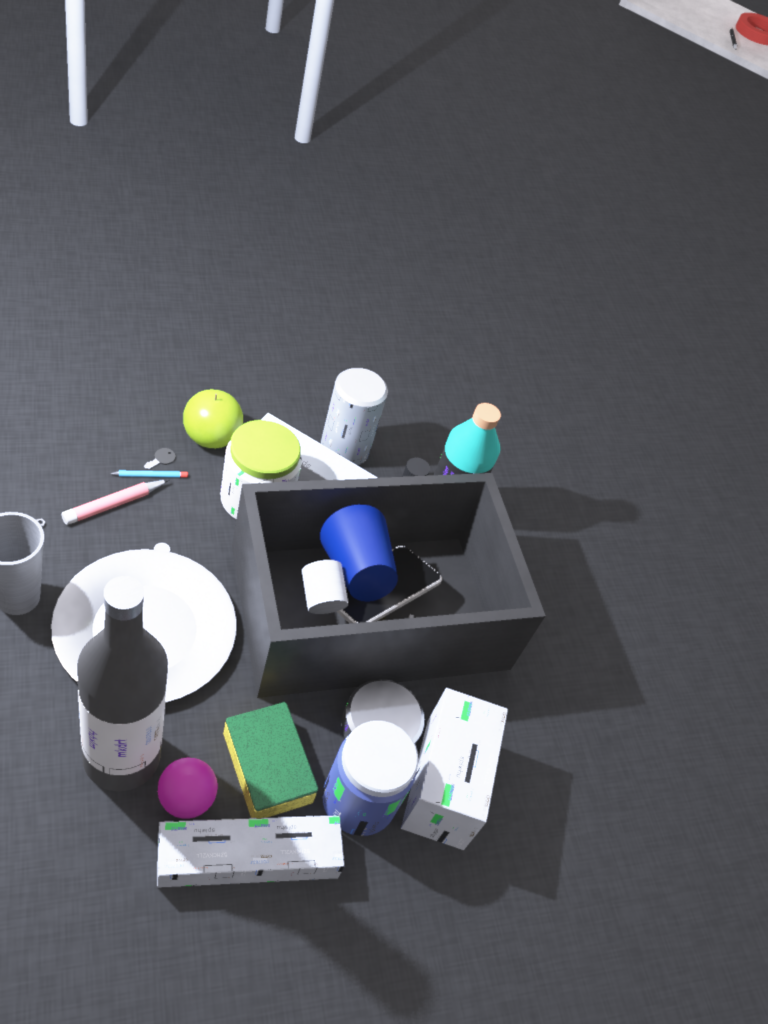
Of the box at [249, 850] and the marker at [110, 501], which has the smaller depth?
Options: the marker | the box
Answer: the box
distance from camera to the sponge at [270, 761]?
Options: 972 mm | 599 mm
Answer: 972 mm
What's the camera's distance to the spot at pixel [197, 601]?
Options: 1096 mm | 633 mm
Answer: 1096 mm
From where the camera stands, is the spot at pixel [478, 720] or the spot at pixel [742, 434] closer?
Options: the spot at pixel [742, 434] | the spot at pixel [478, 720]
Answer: the spot at pixel [478, 720]
